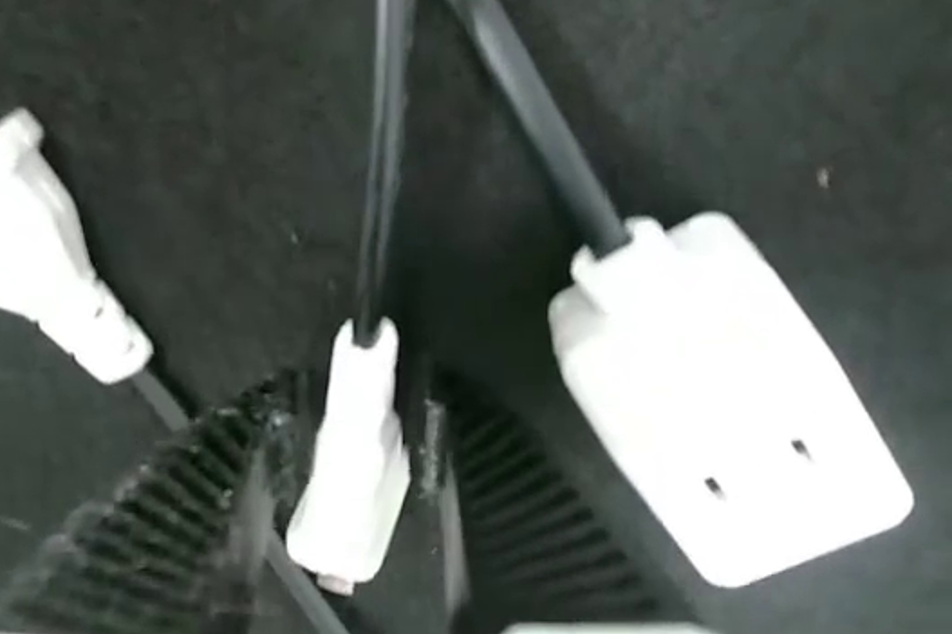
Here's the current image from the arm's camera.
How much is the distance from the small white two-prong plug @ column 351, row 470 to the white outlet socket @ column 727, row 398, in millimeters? It comes to 50 millimeters.
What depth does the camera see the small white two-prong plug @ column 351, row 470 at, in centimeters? The depth is 11.5 centimeters.
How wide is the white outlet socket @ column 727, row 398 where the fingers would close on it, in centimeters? Close to 3.0 centimeters.
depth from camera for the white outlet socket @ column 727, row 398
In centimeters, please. 10.3 centimeters from the camera.
